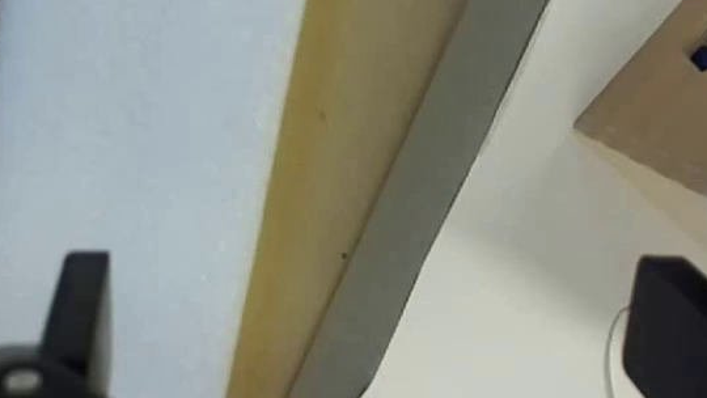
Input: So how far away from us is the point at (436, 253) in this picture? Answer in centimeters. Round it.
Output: 49
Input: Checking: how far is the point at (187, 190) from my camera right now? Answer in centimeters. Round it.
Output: 35
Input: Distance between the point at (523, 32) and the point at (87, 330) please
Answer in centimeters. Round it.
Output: 24
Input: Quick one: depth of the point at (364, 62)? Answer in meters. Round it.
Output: 0.35
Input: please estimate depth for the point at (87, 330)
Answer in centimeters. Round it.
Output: 13
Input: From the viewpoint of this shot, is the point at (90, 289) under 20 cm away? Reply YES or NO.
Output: YES.
